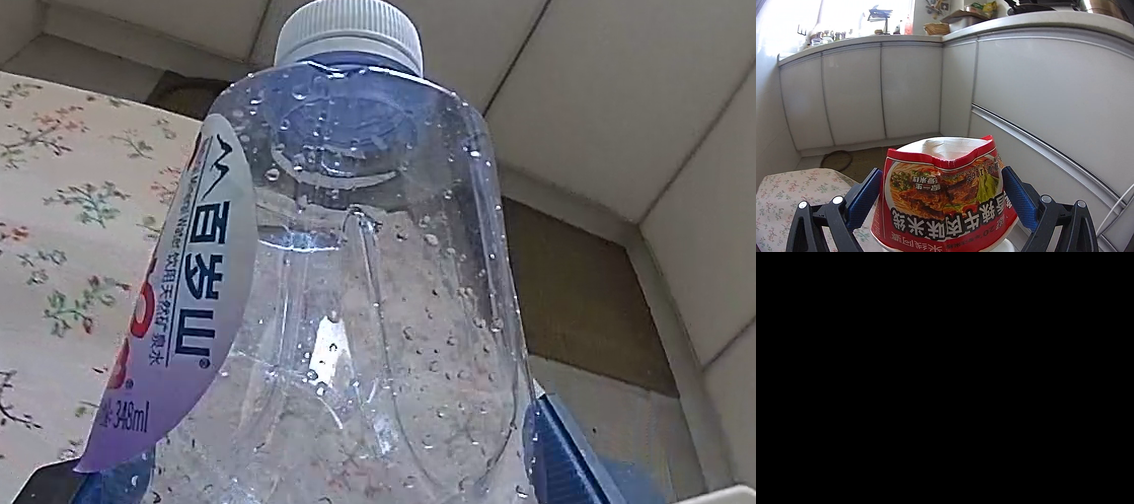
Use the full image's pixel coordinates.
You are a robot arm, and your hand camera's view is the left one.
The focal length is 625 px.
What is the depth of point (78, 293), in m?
0.332
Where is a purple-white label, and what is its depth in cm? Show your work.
Pixel: (182, 316)
Edges: (132, 460), (245, 159)
Size in pixels = sqrt((245 - 132)^2 + (460 - 159)^2) = 322 px
Real size: about 5.0 cm
Distance = focal length * real size / size in pixels = 625 * 5.0 / 322 = 9.7 cm
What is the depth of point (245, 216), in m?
0.094
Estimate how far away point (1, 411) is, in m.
0.268
